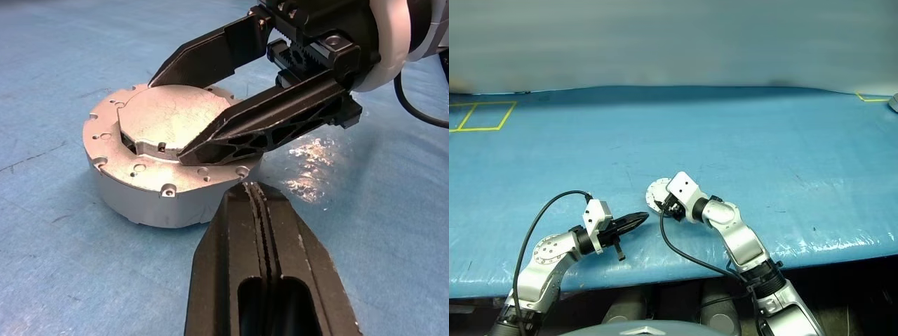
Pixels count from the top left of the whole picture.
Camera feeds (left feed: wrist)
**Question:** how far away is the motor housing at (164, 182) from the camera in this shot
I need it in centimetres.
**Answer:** 12.1 centimetres

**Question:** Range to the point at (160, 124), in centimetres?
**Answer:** 13.3 centimetres

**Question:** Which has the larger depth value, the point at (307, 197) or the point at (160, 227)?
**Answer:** the point at (307, 197)

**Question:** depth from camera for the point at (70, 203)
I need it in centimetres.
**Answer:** 15.1 centimetres

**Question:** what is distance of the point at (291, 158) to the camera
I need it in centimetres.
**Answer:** 19.9 centimetres

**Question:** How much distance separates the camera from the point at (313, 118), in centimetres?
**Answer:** 12.2 centimetres

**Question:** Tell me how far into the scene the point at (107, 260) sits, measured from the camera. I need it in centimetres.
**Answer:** 12.9 centimetres

